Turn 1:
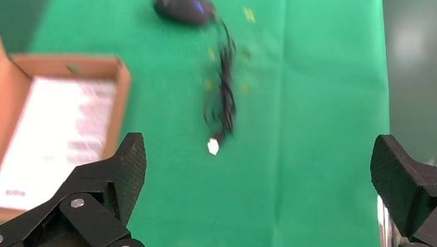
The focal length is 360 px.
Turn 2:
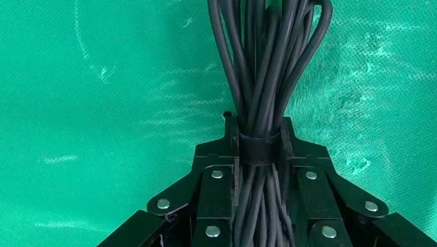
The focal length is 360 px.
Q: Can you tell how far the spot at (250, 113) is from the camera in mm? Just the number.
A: 148
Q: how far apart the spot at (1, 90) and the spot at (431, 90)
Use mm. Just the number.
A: 207
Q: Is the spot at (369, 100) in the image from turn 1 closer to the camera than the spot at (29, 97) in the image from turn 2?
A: No.
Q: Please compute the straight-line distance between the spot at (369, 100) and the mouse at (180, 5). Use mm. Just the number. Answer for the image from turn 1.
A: 323
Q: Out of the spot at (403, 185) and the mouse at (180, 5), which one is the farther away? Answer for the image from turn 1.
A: mouse at (180, 5)
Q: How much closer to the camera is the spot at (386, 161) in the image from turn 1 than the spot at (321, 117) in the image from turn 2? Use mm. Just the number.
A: 26
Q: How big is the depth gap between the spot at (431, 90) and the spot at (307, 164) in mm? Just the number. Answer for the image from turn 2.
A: 30
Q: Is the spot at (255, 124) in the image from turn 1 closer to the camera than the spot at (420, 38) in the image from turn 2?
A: No.
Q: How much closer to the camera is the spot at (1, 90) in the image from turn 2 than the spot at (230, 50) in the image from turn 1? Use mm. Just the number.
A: 376
